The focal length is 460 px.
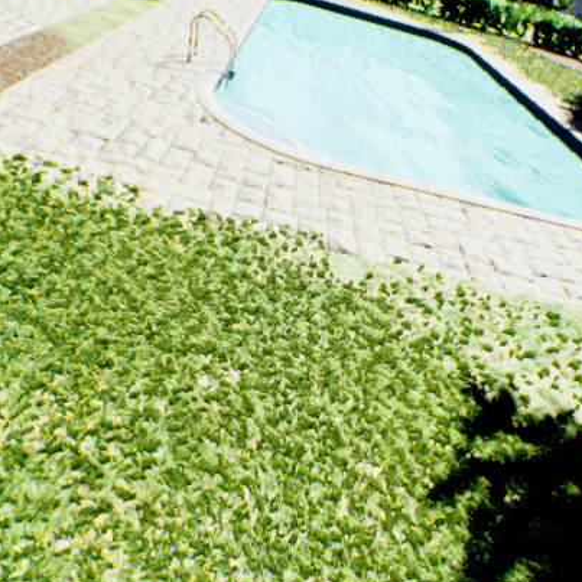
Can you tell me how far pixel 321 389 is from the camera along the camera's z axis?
3.87 metres

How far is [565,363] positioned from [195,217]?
445 cm

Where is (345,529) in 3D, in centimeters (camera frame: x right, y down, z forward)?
(35, 154, 295)

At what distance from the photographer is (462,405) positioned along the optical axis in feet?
12.9

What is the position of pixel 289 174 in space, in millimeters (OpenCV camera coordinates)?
(-20, -1754, 6997)

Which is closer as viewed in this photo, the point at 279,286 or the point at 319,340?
the point at 319,340

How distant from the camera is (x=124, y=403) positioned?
3300 mm

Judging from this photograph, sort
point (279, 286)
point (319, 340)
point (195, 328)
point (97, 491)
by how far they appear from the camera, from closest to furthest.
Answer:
1. point (97, 491)
2. point (195, 328)
3. point (319, 340)
4. point (279, 286)

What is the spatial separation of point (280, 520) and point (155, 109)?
22.7 ft

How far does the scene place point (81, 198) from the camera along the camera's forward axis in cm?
519

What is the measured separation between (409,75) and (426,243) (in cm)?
2215

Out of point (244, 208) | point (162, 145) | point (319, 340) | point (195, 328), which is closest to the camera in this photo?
point (195, 328)

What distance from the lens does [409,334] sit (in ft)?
15.5

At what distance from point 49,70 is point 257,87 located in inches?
470

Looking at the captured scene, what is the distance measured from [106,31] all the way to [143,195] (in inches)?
295

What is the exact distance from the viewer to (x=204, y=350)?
153 inches

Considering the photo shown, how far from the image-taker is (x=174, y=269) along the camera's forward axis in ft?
15.0

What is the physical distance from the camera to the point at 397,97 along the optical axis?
24.0 metres

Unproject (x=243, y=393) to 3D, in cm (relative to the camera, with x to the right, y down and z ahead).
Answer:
(-37, 81, 363)

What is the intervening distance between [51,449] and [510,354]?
426 centimetres

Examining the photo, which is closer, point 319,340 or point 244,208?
point 319,340

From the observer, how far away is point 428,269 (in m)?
5.78
